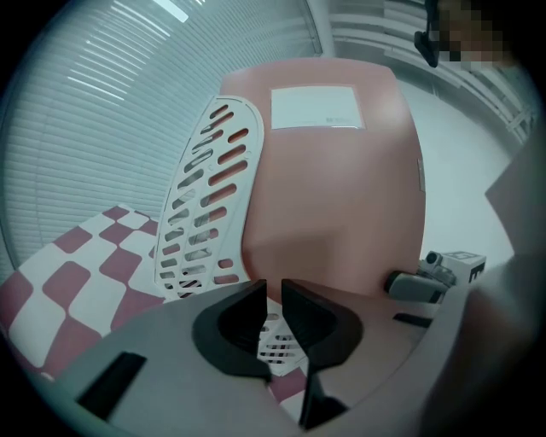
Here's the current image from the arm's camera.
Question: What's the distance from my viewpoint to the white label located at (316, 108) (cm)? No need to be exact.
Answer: In camera coordinates, the white label located at (316, 108) has a depth of 10 cm.

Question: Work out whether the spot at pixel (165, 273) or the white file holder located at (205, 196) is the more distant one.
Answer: As for the spot at pixel (165, 273) and the white file holder located at (205, 196), the farther away is the spot at pixel (165, 273).

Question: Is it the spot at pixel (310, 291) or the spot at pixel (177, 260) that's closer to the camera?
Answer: Checking the spot at pixel (310, 291) against the spot at pixel (177, 260), the one with less depth is the spot at pixel (310, 291).

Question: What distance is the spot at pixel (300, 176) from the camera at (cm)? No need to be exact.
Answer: The depth of the spot at pixel (300, 176) is 11 cm.

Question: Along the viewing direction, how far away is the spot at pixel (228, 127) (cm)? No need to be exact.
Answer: The distance between the lens and the spot at pixel (228, 127) is 12 cm.

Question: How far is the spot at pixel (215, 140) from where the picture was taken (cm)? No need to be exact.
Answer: The spot at pixel (215, 140) has a depth from the camera of 13 cm.

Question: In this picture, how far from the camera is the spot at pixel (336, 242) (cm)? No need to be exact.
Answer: The distance from the camera to the spot at pixel (336, 242) is 10 cm.

